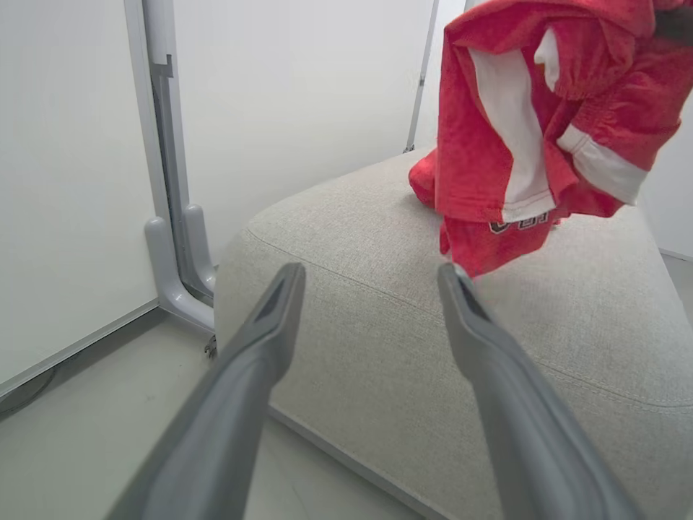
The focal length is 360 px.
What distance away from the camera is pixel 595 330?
29.5 cm

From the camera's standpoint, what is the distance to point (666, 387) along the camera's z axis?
0.261 meters

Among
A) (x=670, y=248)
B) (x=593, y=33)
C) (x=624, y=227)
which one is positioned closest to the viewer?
(x=593, y=33)

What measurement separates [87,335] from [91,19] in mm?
474

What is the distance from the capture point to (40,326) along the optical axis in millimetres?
547

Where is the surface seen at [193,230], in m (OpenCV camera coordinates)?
(-0.300, -0.060, 0.725)

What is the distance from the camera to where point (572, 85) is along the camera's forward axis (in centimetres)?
20.8

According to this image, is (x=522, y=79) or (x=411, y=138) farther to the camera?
(x=411, y=138)

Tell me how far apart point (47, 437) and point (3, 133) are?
429mm

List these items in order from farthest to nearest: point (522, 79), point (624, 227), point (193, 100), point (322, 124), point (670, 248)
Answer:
point (670, 248)
point (322, 124)
point (193, 100)
point (624, 227)
point (522, 79)

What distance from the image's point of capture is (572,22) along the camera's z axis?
0.196 meters

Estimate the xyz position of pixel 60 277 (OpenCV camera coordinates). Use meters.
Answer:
(-0.420, 0.026, 0.550)

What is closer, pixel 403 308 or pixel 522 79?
pixel 522 79

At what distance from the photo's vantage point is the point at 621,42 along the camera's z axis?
186 mm

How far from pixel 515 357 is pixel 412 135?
1.571 metres

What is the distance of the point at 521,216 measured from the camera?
0.865 ft

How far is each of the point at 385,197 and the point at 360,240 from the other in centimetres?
11.8

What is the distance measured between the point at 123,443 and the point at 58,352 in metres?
0.179

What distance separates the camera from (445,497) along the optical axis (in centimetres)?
36.5

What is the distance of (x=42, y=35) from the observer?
0.426m

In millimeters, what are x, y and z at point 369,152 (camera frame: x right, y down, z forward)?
(82, -382, 1234)

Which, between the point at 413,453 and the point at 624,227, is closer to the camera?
the point at 413,453

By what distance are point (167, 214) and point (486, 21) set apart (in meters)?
0.620
